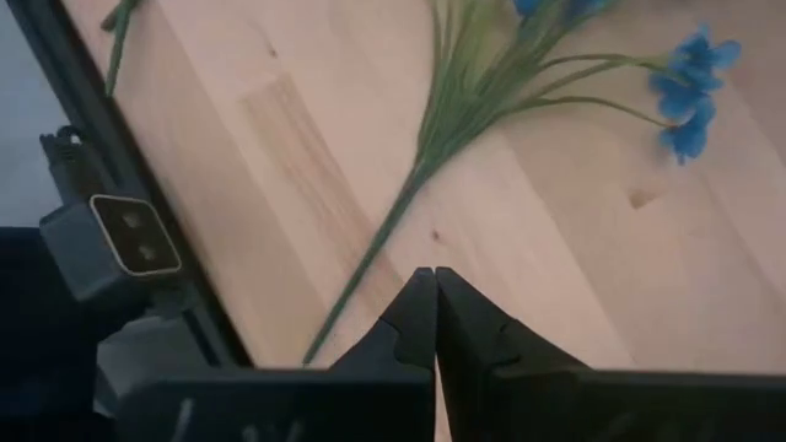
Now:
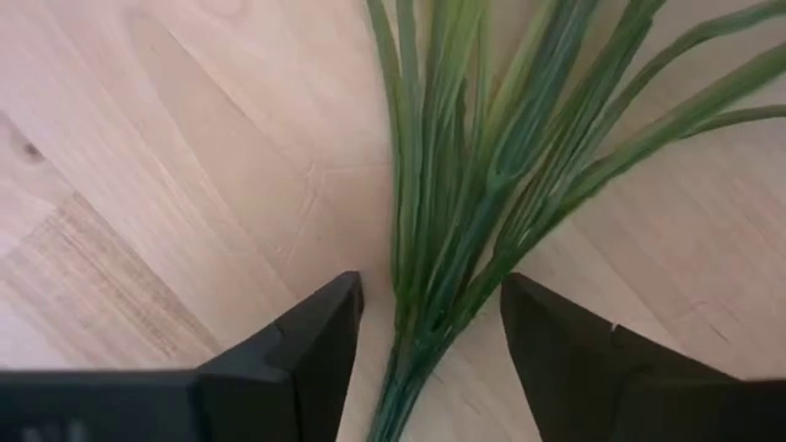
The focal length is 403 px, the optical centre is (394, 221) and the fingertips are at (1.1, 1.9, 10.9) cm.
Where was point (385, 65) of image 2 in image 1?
[435, 46]
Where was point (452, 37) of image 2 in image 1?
[466, 43]
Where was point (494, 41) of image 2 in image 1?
[484, 49]
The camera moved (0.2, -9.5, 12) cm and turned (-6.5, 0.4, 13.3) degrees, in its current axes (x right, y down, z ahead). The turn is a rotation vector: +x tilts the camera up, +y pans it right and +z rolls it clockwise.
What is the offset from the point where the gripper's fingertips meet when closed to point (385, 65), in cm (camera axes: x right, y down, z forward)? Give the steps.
In image 1: (435, 46)
Lens distortion: too large to triangulate
Estimated depth ≈ 10.0 cm
Right of the camera = (x - centre x) × depth / focal length = (385 - 394) × 10.0 / 403 = -0.2 cm
Down from the camera = (y - centre y) × depth / focal length = (65 - 221) × 10.0 / 403 = -3.9 cm
Offset = (right, down, depth) - fingertips = (-0.2, -3.9, 10.0) - (1.1, 1.9, 10.9) = (-1.3, -5.8, -0.9) cm
Would closing now pinch that exact spot? no
